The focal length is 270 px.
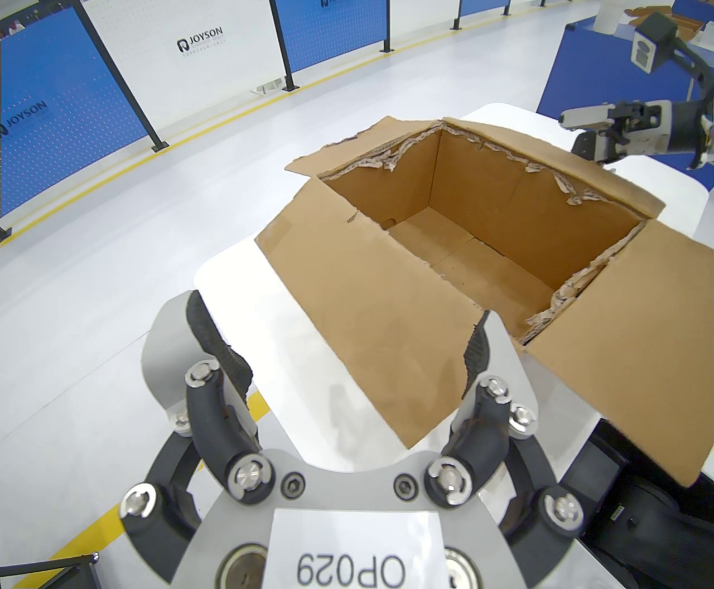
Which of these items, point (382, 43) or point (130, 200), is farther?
point (382, 43)

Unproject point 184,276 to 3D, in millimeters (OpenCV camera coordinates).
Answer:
(-818, -114, 1335)

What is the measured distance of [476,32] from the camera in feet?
10.961

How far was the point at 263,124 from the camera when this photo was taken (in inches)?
87.62

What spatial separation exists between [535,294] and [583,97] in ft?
3.021

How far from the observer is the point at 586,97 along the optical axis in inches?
31.06

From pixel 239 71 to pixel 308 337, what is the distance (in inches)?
116.34

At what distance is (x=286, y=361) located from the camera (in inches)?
14.53

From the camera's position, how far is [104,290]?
134.2 cm

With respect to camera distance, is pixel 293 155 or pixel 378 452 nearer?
pixel 378 452

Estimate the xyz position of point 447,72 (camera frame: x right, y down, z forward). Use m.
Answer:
(1.008, -2.251, 2.528)

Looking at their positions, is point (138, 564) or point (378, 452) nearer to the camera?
point (378, 452)

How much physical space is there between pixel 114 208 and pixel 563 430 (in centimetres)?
249.2

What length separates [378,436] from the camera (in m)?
0.304

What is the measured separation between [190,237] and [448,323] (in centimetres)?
165.0

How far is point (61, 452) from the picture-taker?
0.911 metres

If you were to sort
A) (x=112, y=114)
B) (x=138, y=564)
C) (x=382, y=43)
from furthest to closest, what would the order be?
(x=382, y=43) > (x=112, y=114) > (x=138, y=564)

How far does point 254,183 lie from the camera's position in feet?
5.654

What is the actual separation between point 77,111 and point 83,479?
7.943ft

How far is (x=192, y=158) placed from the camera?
2022 mm

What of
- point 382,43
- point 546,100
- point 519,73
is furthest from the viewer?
point 382,43

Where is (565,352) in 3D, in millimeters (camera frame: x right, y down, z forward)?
(160, 39, 188)

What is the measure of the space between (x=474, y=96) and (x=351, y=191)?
2601mm
